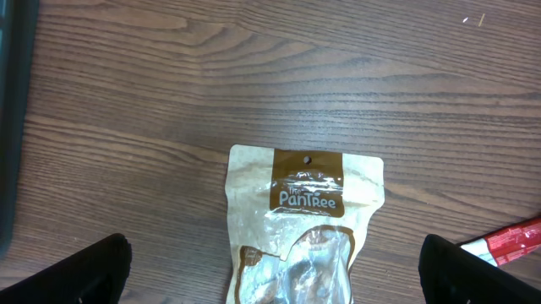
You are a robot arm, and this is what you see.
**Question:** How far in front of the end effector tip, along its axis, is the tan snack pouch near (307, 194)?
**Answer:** Around 14.6 cm forward.

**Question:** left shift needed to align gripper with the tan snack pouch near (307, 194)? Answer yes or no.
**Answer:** No.

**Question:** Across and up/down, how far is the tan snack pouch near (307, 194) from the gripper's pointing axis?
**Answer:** Shift 3.4 cm right and 7.8 cm down.

